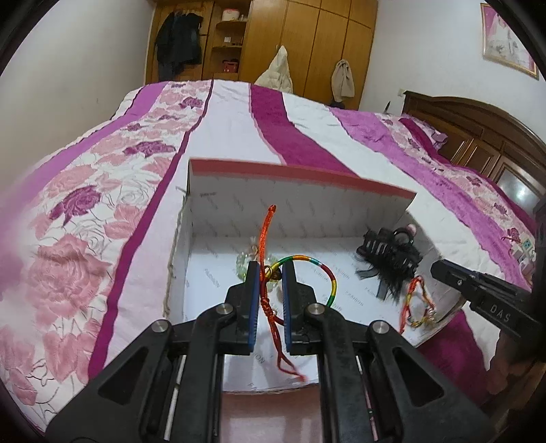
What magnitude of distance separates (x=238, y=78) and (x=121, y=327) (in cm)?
257.3

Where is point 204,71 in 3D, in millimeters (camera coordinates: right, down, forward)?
(-873, -1950, 2216)

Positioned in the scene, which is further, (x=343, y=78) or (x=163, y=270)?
(x=343, y=78)

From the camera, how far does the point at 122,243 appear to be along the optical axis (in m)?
0.171

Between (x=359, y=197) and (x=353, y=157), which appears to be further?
(x=353, y=157)

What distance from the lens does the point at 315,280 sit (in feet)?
0.634

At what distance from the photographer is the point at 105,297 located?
0.130m

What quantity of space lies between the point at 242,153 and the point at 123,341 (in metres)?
0.391

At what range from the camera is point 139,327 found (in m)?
0.121

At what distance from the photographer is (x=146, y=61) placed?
6.333ft

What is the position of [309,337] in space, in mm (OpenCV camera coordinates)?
(14, 44, 67)

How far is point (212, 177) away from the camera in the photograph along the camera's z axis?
175 millimetres

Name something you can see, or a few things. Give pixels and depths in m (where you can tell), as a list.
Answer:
- rainbow cord bracelet (322, 269)
- black hair clip (389, 252): 0.203 m
- dark wooden headboard (478, 129)
- pink box (300, 173): 0.191 m

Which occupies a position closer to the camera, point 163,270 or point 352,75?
point 163,270

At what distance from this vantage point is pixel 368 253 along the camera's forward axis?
226mm

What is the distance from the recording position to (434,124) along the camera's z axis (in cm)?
113.8

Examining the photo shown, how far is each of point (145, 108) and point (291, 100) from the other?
0.738 meters

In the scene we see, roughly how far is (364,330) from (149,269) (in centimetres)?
17.4
